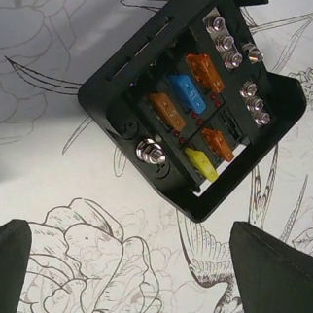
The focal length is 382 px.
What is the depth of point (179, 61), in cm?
16.3
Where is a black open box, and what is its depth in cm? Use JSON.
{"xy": [196, 92], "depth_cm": 16.3}
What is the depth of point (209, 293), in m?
0.277
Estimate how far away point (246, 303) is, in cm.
13.1
